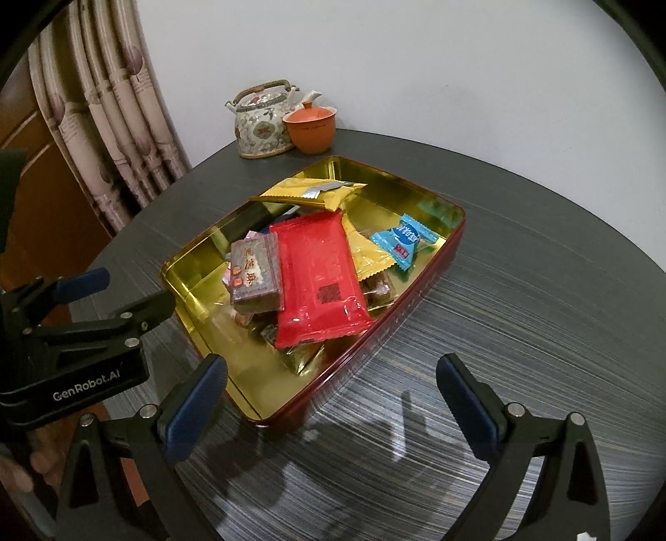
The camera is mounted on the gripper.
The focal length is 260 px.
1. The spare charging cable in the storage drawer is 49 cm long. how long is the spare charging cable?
49 cm
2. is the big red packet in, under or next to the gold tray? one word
In
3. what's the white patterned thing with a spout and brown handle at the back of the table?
It's a teapot.
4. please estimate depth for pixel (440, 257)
approximately 18.1 cm
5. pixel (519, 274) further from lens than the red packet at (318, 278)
yes
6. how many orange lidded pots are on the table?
Just one
